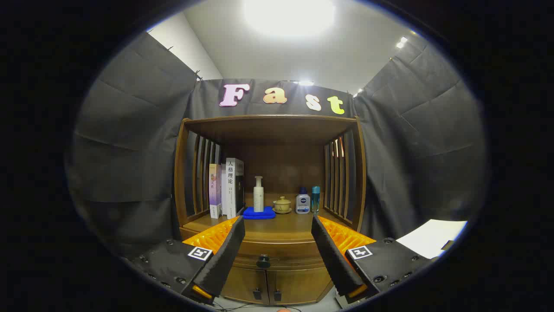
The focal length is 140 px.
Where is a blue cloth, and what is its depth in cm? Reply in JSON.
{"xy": [268, 213], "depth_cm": 52.1}
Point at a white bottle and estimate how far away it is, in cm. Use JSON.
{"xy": [258, 190], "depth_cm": 57.7}
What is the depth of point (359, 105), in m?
1.35
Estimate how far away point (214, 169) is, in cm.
47.8
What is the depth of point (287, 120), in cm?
39.8
